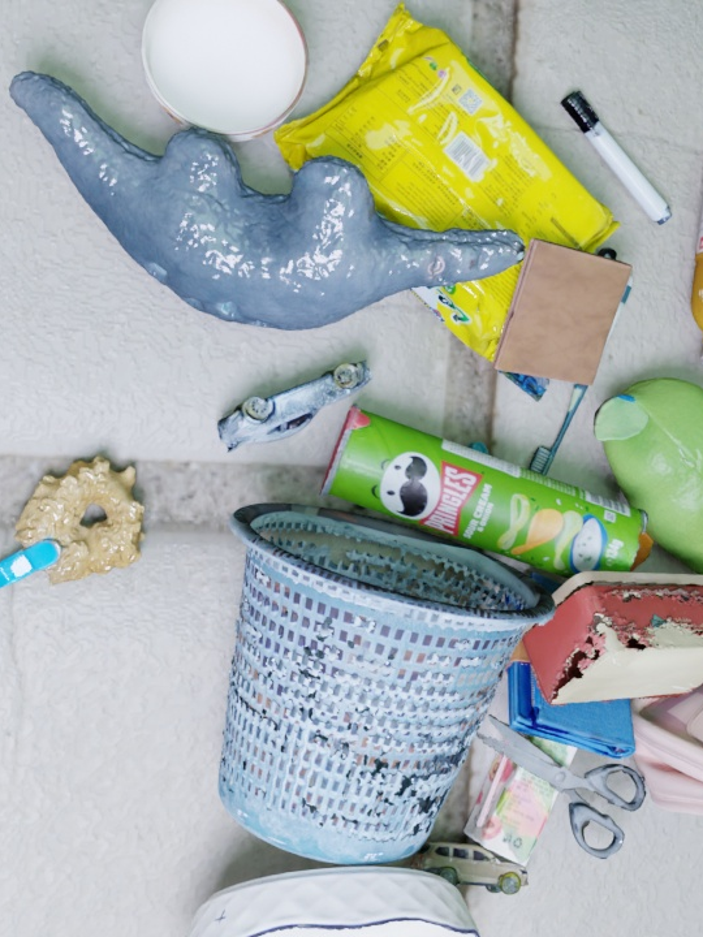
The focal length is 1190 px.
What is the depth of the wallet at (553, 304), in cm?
90.4
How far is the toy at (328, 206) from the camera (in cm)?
82.6
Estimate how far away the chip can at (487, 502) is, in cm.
88.6
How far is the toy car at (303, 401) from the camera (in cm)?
86.7
